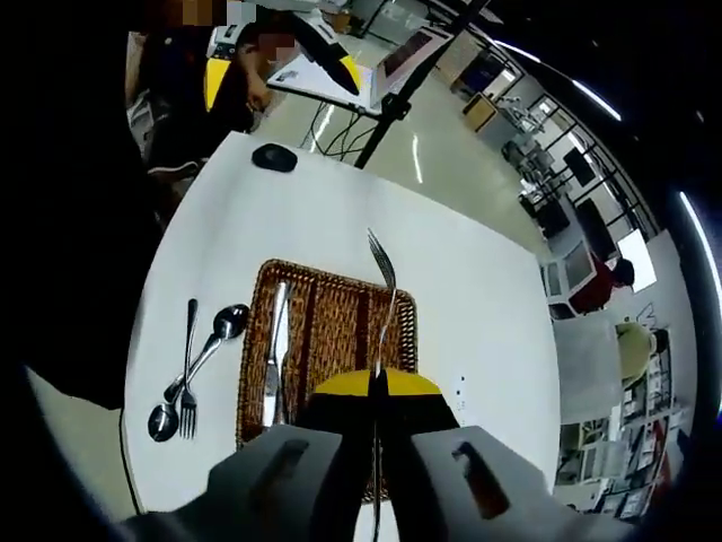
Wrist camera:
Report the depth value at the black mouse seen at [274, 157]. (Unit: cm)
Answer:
43.0
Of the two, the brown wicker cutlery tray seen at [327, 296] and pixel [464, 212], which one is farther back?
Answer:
pixel [464, 212]
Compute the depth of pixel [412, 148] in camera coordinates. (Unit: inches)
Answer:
98.3
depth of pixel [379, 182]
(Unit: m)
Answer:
0.578
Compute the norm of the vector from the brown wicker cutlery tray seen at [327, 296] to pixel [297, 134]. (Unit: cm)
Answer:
185.6
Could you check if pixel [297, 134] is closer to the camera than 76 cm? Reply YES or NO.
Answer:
NO
